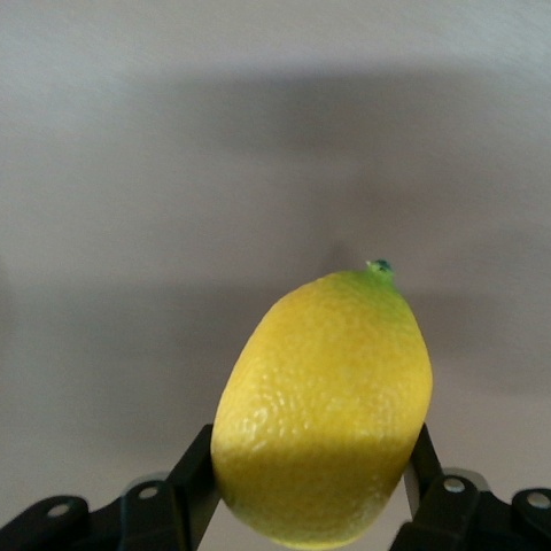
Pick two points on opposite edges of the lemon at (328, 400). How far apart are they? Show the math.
Actual span: about 5.7 cm
Endpoints: (238, 360), (414, 439)
Span in pixels = sqrt((414 - 238)^2 + (439 - 360)^2) = 193 px
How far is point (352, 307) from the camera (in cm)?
13.6
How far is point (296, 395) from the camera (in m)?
0.118
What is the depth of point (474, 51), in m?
0.176
